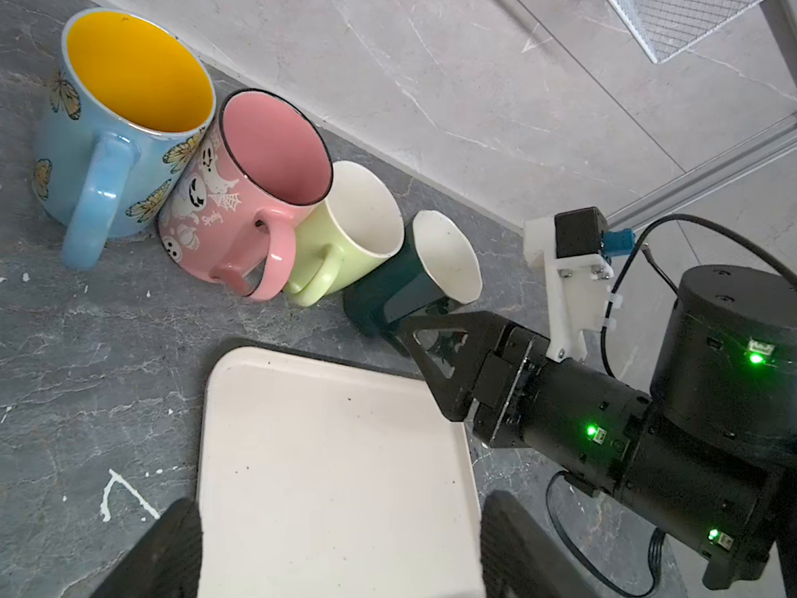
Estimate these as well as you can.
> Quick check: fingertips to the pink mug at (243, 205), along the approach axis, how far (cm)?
Roughly 20.8 centimeters.
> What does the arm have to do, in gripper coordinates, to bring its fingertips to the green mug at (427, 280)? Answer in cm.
6.9 centimeters right, 8.0 centimeters down and 25.1 centimeters forward.
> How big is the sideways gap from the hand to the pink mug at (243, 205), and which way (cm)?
6.0 centimeters left.
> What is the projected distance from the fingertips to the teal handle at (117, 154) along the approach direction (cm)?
Roughly 17.5 centimeters.
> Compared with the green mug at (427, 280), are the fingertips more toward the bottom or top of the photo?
Bottom.
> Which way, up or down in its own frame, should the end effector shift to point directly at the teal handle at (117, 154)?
Up.
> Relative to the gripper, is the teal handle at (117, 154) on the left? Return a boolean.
True
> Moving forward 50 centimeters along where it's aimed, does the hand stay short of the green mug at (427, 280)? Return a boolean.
False
